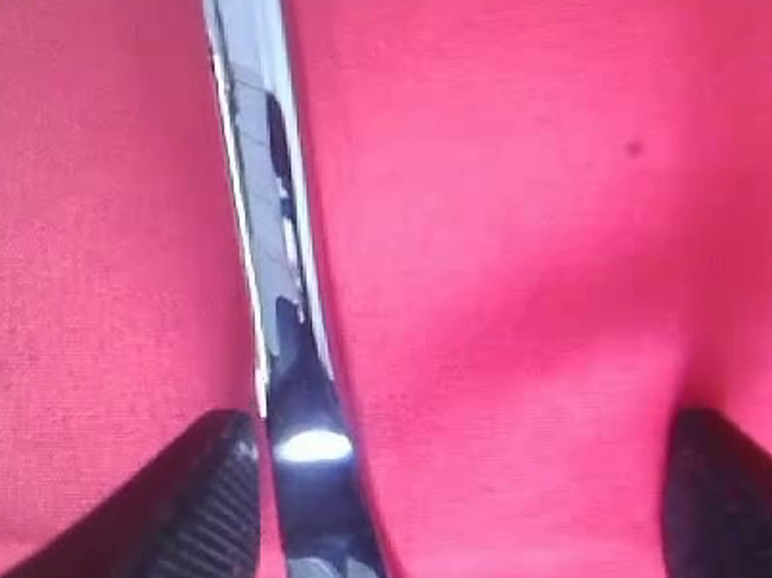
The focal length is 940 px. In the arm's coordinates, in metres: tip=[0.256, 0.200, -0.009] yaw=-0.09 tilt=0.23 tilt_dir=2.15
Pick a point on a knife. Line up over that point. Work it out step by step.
Knife: pixel (280, 274)
Where the gripper would land: (473, 473)
Error right in the picture: about -0.025 m
Error up in the picture: about 0.025 m
Picture right, in the arm's axes = (cos(yaw), sin(yaw)) = (cos(-0.09), sin(-0.09)) = (0.996, -0.090)
Picture up, in the arm's axes = (-sin(yaw), cos(yaw)) = (0.090, 0.996)
Move = error right * picture right + error up * picture up = -0.025 * (0.996, -0.090) + 0.025 * (0.090, 0.996) = (-0.023, 0.027) m
Goal = tip + move = (0.256, 0.200) + (-0.023, 0.027) = (0.233, 0.227) m
Length of the move = sqrt((-0.023)^2 + 0.027^2) = 0.035 m
Already lined up (within 0.02 m)? 0.035 >= 0.02, so no
